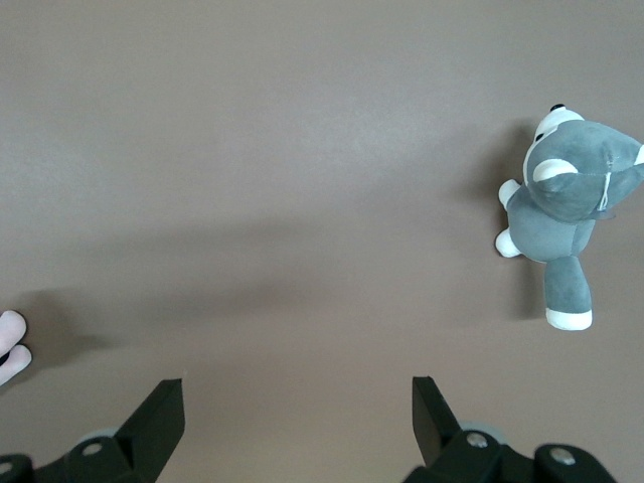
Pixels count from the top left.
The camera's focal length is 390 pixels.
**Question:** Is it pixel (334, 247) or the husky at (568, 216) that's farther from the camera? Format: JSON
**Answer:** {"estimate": "pixel (334, 247)"}

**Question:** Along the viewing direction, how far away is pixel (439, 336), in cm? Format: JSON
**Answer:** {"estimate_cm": 59.0}

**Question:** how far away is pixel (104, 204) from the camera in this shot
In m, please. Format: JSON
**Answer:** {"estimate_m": 0.546}

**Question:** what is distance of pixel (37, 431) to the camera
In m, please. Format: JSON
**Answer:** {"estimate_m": 0.600}

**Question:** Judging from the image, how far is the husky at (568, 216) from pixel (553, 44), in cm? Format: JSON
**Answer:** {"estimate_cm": 25.3}

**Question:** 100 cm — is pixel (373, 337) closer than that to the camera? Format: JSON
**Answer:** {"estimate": true}

